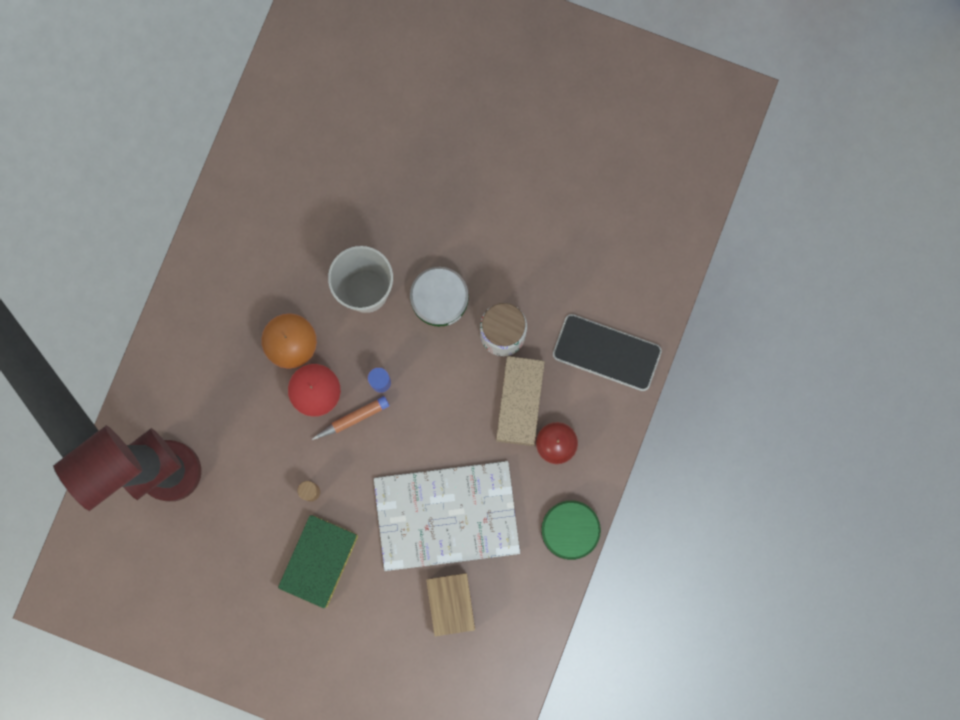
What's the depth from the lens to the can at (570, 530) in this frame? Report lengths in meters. 2.21 m
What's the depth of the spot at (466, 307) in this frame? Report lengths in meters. 2.27 m
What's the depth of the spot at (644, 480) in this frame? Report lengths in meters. 2.97 m
